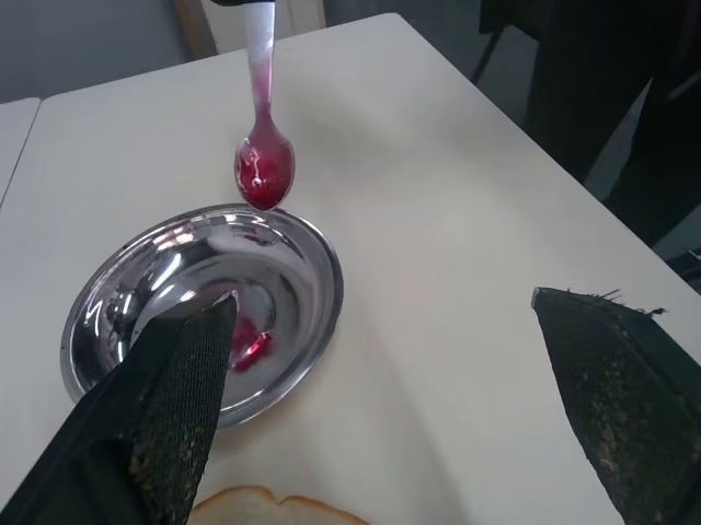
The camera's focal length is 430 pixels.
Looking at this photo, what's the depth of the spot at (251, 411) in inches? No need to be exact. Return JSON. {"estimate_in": 7}
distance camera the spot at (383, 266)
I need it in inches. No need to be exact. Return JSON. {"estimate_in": 10}
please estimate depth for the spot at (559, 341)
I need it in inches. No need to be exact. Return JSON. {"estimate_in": 4}
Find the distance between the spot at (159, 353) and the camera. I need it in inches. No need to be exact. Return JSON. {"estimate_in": 3}
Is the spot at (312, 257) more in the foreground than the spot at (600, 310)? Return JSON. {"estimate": false}
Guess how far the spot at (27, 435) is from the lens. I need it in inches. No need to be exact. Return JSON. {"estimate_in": 8}
